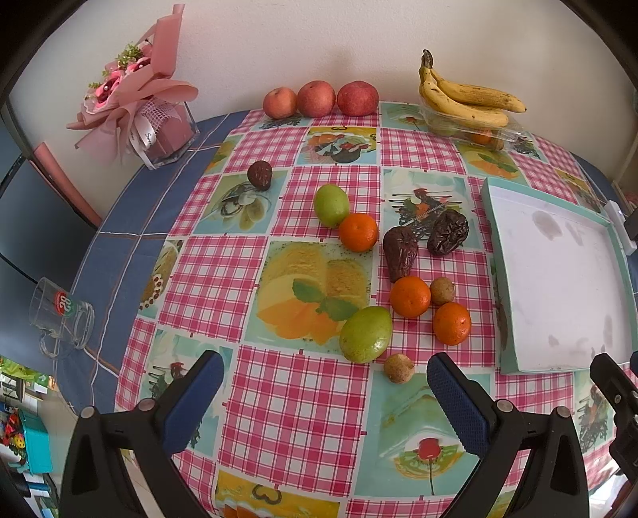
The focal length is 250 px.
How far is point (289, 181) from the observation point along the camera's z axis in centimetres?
30.2

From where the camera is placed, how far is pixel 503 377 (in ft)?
0.542

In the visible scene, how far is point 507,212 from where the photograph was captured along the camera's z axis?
0.233m

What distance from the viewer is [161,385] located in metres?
0.201

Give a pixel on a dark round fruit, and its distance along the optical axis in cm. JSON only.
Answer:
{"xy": [259, 174], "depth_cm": 28.5}

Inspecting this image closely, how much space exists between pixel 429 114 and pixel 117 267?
1.780 ft

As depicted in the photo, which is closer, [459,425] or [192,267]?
[459,425]

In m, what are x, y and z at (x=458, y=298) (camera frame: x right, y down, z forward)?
(0.128, 0.017, 0.206)

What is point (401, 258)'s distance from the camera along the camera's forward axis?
20.7 cm

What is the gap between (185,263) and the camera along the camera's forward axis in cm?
26.7

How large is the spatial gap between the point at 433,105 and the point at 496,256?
24.5 cm

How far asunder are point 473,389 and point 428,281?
0.159m

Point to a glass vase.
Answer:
[159, 119]

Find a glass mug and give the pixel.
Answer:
(62, 318)

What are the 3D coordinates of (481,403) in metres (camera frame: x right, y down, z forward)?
(0.054, 0.041, 0.062)

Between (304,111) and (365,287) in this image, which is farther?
(304,111)

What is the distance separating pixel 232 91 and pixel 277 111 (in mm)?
172

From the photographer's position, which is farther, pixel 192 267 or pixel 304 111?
pixel 304 111

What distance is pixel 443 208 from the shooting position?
0.831 ft

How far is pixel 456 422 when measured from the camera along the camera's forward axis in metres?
0.071
